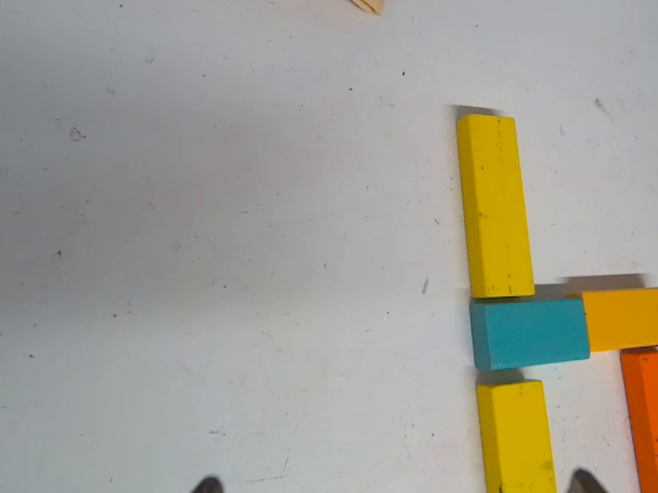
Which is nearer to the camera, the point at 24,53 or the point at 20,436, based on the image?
the point at 20,436

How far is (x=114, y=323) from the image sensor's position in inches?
9.00

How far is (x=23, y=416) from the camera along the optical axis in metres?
0.217

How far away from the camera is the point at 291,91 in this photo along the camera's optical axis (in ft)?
0.862

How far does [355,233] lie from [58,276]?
4.92 inches

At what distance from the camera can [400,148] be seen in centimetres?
27.3

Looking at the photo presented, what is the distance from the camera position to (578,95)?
310mm

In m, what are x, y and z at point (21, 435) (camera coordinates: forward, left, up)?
(0.216, 0.110, -0.063)

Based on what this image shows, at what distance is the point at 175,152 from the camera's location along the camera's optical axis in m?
0.245

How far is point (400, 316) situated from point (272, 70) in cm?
13.0

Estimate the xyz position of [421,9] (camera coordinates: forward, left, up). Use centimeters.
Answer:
(29.1, -5.4, 12.8)

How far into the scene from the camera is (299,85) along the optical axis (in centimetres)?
26.5

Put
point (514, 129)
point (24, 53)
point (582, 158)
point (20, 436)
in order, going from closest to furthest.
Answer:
point (20, 436) → point (24, 53) → point (514, 129) → point (582, 158)

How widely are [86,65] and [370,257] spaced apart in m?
0.151

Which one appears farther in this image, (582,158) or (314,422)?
(582,158)

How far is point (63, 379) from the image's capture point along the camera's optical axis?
222 mm

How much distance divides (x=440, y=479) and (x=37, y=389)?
171 millimetres

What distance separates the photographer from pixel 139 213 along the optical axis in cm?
23.7

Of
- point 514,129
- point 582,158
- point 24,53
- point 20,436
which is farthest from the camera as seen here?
point 582,158

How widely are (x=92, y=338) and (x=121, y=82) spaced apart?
0.340 feet

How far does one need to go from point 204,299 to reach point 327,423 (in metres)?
0.074

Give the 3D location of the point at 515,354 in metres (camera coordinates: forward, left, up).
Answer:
(0.252, -0.091, -0.048)

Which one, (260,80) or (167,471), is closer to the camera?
(167,471)
